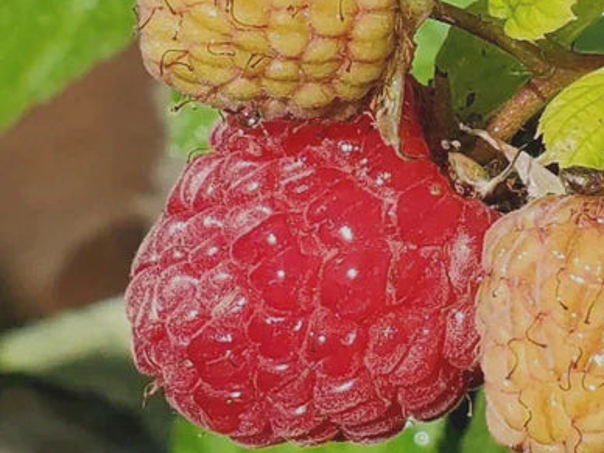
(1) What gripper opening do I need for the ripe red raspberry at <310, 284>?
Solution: Around 0.9 in, I'd say.
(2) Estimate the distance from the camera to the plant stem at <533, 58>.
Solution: About 6.1 in from the camera.
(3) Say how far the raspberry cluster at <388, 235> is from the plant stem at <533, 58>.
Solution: About 0.6 in, straight-line.
